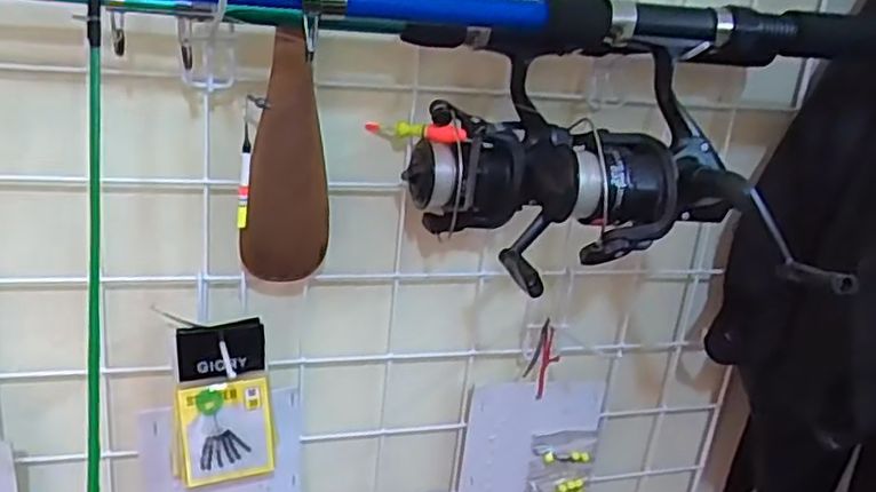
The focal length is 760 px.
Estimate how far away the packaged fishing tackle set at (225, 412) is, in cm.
45.5
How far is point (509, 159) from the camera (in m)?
0.37
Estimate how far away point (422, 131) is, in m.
0.44
